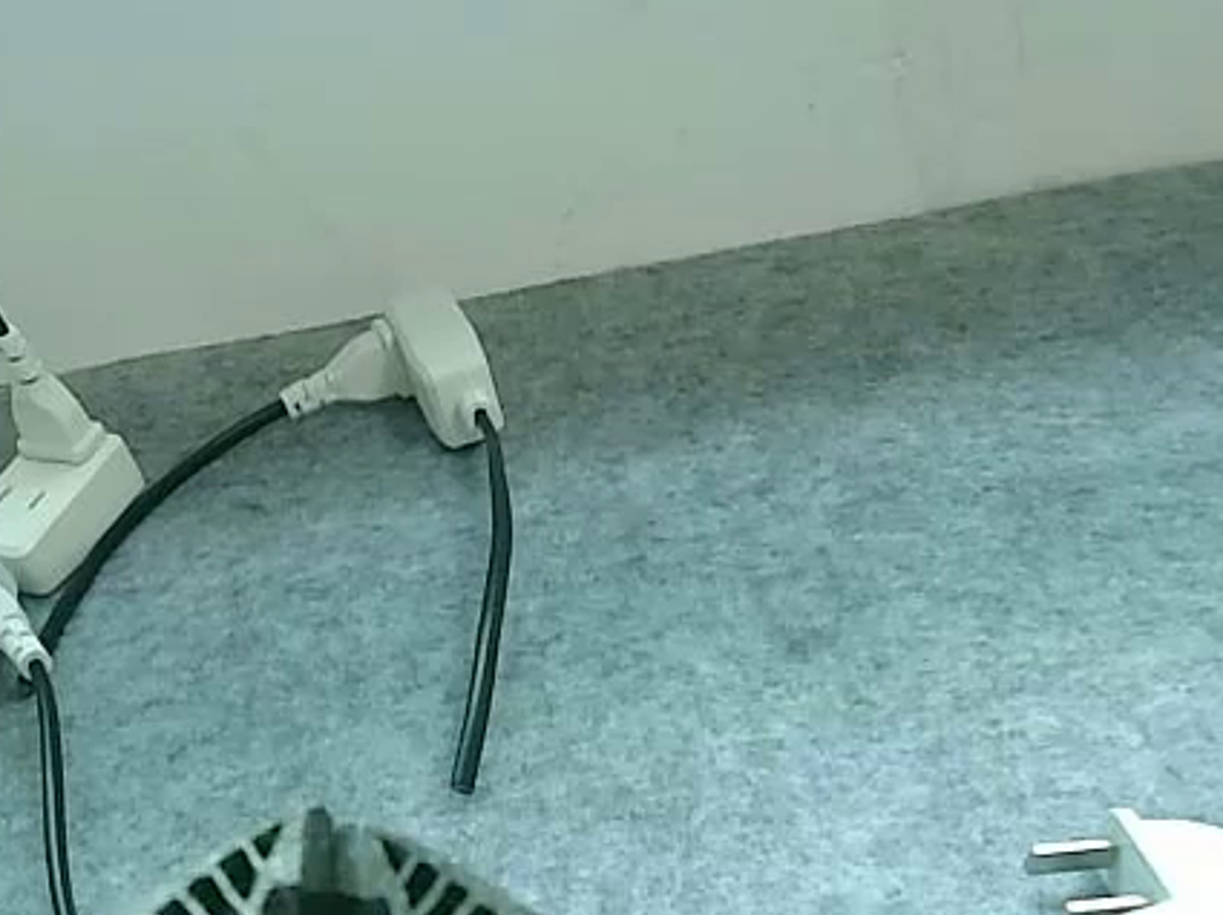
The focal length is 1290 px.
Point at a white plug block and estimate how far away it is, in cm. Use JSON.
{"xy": [44, 513], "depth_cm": 34.2}
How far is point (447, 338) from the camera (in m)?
0.366
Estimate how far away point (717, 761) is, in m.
0.266
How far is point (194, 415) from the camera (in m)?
0.408
